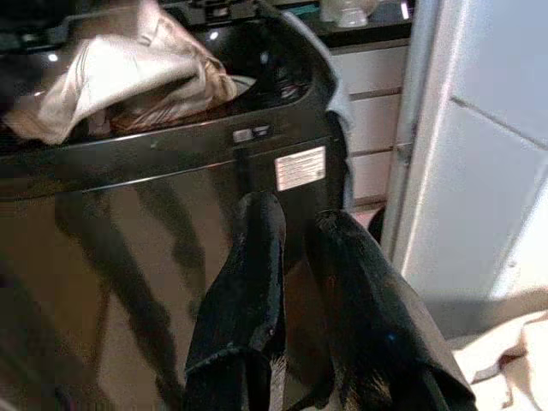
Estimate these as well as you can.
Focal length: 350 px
**Question:** Compute the depth of the spot at (521, 294) in camera coordinates. Tell me briefly.
**Answer:** The spot at (521, 294) sits about 28.8 centimeters away.

**Question:** Compute the depth of the spot at (396, 167) in camera coordinates. Tell me briefly.
**Answer:** The spot at (396, 167) sits about 38.8 centimeters away.

**Question:** Compute the depth of the spot at (466, 72) in camera coordinates. Tell me briefly.
**Answer:** The spot at (466, 72) sits about 28.8 centimeters away.

**Question:** Compute the depth of the spot at (26, 158) in camera coordinates. Tell me briefly.
**Answer:** The spot at (26, 158) sits about 34.5 centimeters away.

**Question:** Compute the depth of the spot at (120, 182) in camera coordinates. Tell me briefly.
**Answer:** The spot at (120, 182) sits about 37.1 centimeters away.

**Question:** Compute the depth of the spot at (199, 195) in camera coordinates. Tell me briefly.
**Answer:** The spot at (199, 195) sits about 39.7 centimeters away.

**Question:** Give the depth of the spot at (516, 20) relative to the camera. Tell me briefly.
**Answer:** The camera is 23.2 centimeters from the spot at (516, 20).

**Question:** Estimate the true distance between the spot at (396, 167) and the spot at (521, 294). Tell me briefly.
**Answer:** Somewhere around 16.9 centimeters.

